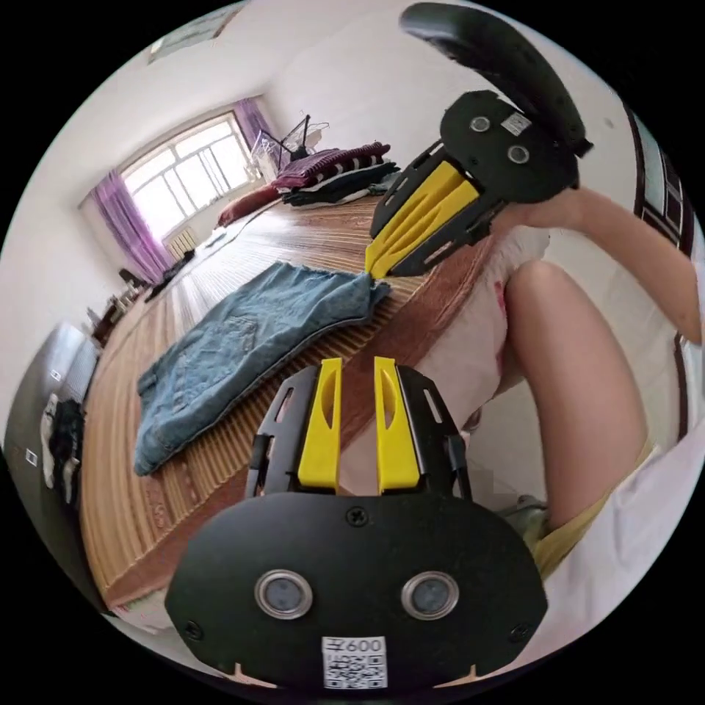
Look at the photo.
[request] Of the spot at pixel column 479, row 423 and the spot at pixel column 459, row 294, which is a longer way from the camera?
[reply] spot at pixel column 479, row 423
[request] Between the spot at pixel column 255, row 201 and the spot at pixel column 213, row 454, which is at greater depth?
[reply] spot at pixel column 255, row 201
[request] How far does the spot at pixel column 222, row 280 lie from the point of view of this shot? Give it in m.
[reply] 0.800
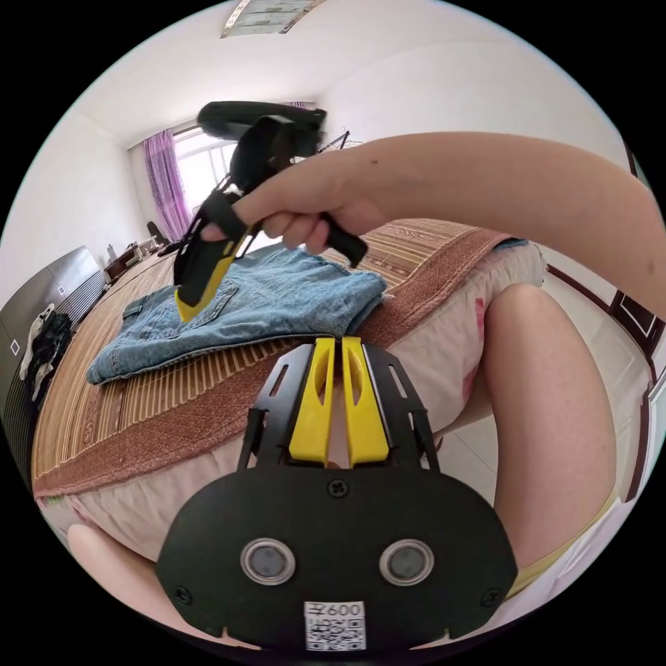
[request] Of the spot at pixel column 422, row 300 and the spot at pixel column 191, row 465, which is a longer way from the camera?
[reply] spot at pixel column 422, row 300
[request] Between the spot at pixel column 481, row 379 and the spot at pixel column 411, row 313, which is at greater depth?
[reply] spot at pixel column 481, row 379
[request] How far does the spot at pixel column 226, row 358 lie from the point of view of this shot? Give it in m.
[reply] 0.309
